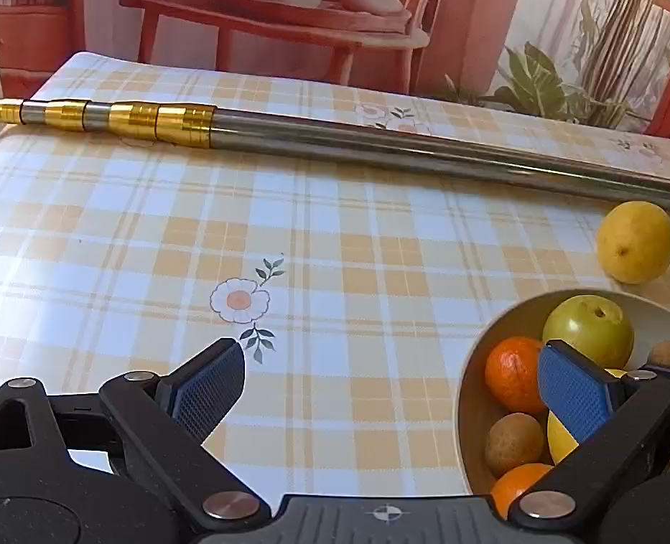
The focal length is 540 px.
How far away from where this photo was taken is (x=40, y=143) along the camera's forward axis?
348 millimetres

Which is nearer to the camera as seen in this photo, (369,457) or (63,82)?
(369,457)

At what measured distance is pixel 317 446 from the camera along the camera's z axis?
0.743 feet

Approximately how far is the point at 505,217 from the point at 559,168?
6.4 centimetres

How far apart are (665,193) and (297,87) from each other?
13.27 inches

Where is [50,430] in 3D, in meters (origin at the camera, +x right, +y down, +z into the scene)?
(-0.048, 0.027, 0.078)

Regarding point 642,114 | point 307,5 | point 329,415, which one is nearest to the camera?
point 329,415

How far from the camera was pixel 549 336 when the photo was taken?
250 mm

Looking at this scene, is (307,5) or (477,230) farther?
(307,5)

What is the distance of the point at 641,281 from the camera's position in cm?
31.0

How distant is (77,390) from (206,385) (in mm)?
143

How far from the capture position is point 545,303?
26.9 cm

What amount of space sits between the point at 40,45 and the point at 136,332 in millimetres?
725

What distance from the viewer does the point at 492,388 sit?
231 millimetres

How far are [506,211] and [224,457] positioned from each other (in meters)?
0.258

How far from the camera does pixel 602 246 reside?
0.315 metres

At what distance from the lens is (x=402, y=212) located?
0.351m

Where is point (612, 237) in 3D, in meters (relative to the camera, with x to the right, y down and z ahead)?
(0.174, -0.019, 0.307)

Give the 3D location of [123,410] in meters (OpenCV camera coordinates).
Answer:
(-0.037, 0.025, 0.087)

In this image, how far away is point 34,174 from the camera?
1.062 feet

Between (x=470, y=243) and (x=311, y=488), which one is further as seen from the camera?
(x=470, y=243)

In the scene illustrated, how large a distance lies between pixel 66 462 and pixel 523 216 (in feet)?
1.153

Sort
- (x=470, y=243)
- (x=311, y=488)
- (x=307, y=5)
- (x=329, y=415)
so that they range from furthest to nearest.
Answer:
1. (x=307, y=5)
2. (x=470, y=243)
3. (x=329, y=415)
4. (x=311, y=488)
